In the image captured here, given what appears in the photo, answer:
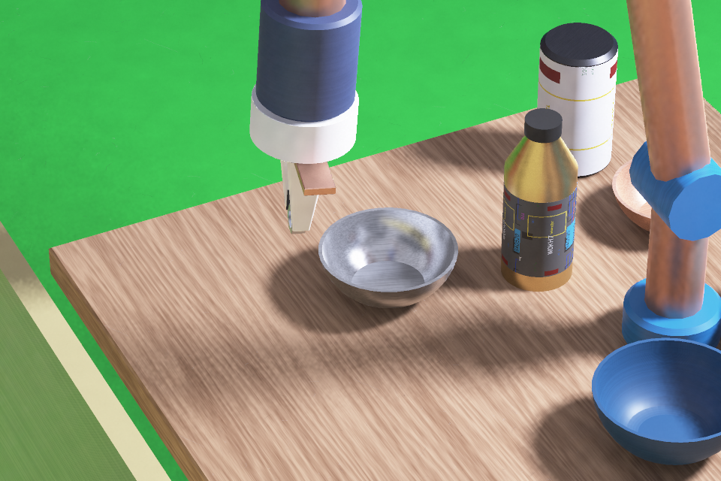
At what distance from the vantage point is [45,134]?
3.99m

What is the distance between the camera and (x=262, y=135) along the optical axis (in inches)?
75.55

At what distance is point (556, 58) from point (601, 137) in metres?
0.09

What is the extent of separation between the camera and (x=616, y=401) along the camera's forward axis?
2.12 metres

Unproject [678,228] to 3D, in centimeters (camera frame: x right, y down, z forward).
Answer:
(24.2, -0.9, 210.4)

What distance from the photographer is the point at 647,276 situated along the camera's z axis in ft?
7.15

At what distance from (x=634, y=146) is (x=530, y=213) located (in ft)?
0.80

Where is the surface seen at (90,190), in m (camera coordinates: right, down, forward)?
(-0.380, -0.070, 3.882)

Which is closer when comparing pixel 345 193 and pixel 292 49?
pixel 292 49

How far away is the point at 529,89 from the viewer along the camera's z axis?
160.80 inches

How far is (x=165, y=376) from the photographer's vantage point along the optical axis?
2.17 meters

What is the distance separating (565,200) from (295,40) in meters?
0.42

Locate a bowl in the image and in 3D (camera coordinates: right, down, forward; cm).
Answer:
(387, 255), at (2.3, 1.3, 228.9)

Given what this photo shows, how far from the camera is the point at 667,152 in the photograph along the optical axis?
2078 mm

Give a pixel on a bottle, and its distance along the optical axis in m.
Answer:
[539, 206], 2.209 m

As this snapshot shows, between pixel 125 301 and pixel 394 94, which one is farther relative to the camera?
pixel 394 94

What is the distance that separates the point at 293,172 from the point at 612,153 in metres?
0.55

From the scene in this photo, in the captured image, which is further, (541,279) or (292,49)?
(541,279)

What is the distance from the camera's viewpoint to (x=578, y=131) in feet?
7.72
